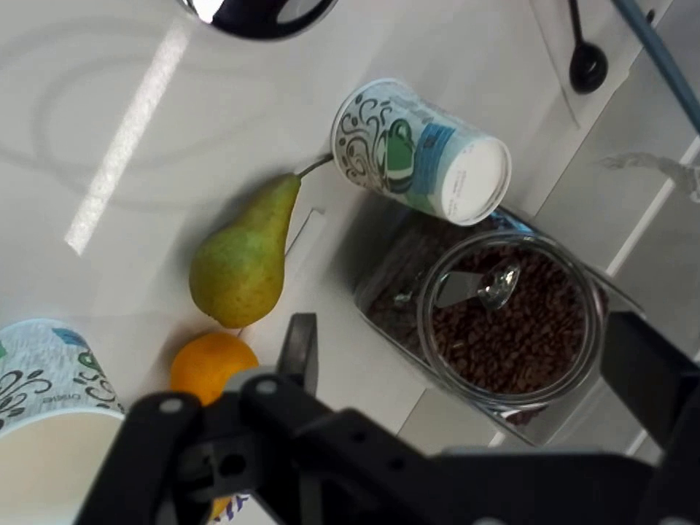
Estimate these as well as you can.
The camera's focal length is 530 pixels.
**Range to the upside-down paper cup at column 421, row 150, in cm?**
33.6 centimetres

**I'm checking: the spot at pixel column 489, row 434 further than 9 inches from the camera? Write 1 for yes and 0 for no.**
1

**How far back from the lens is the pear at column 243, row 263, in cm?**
34.7 centimetres

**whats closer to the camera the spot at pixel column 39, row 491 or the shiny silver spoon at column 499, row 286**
the spot at pixel column 39, row 491

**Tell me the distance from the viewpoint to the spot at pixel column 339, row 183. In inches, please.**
16.7 inches

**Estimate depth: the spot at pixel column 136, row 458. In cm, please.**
9.3 centimetres

